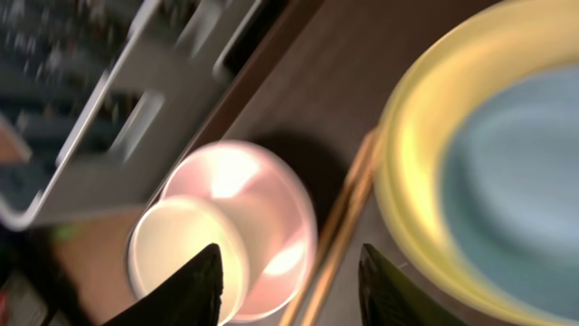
Query: To hold on to the white cup at (181, 249) for as long as possible while panning, which way should the camera go, right or left?
Result: left
Query: Of the right or left border of the picture, which does the light-blue bowl at (516, 172) sit nearer to?
Result: right
